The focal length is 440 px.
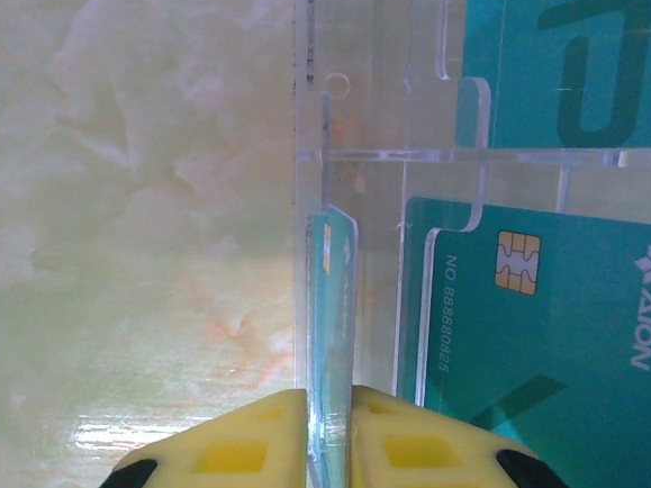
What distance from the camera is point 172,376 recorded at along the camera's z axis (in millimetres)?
134

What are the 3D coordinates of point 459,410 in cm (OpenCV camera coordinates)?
(3.0, 3.7, 9.8)

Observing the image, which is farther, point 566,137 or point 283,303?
point 283,303

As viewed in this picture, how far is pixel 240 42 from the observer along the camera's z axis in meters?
0.116

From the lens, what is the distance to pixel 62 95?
115 mm

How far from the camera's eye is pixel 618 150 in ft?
0.224

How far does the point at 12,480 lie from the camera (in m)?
0.137

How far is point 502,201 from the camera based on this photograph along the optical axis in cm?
8.9

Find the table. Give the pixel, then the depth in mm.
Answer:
(123, 190), 122 mm

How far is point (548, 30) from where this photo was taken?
3.06 inches

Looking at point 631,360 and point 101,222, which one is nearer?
point 631,360

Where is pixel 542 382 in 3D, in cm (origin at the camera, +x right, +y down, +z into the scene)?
(4.0, 2.5, 8.1)

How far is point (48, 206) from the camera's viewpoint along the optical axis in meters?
0.121

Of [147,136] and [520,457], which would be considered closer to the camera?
[520,457]

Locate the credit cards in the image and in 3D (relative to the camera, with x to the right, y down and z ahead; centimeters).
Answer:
[539,325], at (3.9, 1.5, 8.0)

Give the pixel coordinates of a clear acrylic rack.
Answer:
(404,156)

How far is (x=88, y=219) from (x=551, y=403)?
122 mm

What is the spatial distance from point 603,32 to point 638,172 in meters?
0.023

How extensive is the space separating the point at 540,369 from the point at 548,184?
0.111ft

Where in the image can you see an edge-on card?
(334, 269)

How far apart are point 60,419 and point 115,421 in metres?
0.017
